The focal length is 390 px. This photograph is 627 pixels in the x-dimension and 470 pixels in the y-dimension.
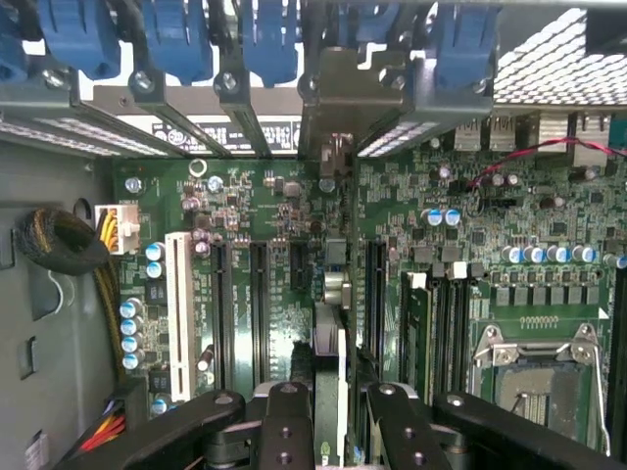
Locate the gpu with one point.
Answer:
[332, 324]

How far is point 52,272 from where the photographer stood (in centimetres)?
15.5

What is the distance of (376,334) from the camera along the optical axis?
20.9cm

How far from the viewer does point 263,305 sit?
207 mm

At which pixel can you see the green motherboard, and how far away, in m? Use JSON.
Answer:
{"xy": [265, 235], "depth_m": 0.204}

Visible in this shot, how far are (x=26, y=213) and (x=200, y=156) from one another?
80mm

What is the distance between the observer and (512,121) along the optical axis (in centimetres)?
18.7

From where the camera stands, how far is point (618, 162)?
0.211 m

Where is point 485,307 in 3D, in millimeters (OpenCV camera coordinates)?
(96, 38, 214)

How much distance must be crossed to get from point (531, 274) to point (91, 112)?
8.60 inches

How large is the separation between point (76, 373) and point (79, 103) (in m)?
0.135

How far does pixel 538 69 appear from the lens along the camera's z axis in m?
0.123

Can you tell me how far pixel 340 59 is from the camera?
0.091 meters

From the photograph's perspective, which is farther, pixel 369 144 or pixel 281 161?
pixel 281 161

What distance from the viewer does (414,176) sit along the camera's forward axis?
20.6cm

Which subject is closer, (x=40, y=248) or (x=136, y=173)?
(x=40, y=248)

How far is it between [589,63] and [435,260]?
11.5 cm

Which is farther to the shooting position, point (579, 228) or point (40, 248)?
point (579, 228)

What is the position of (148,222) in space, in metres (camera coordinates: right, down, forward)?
(-0.085, -0.009, 0.200)
